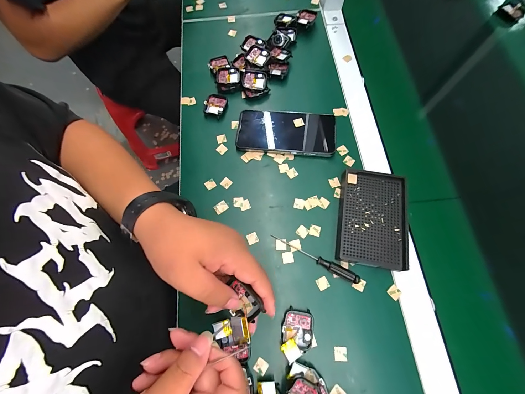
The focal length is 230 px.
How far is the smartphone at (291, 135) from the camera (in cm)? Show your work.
Opposite edges: (237, 129), (335, 136)
Physical size parallel to the image plane ≈ 16.6 cm
Size in pixels = √((335 - 237)² + (136 - 129)²) = 98 px
Depth = focal length × physical size / size in pixels = 230 × 16.6 / 98 = 39.0 cm
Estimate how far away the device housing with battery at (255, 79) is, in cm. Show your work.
Opposite edges: (240, 80), (267, 80)
Physical size parallel to the image plane ≈ 4.8 cm
Size in pixels = 267 - 240 = 27 px
Depth = focal length × physical size / size in pixels = 230 × 4.8 / 27 = 40.9 cm
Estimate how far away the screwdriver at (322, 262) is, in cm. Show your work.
Opposite edges: (270, 235), (360, 282)
Physical size parallel to the image plane ≈ 14.2 cm
Size in pixels = √((360 - 270)² + (282 - 235)²) = 102 px
Depth = focal length × physical size / size in pixels = 230 × 14.2 / 102 = 32.0 cm
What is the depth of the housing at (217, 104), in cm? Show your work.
Opposite edges: (218, 94), (218, 118)
Physical size parallel to the image plane ≈ 4.4 cm
Size in pixels = 118 - 94 = 24 px
Depth = focal length × physical size / size in pixels = 230 × 4.4 / 24 = 42.2 cm
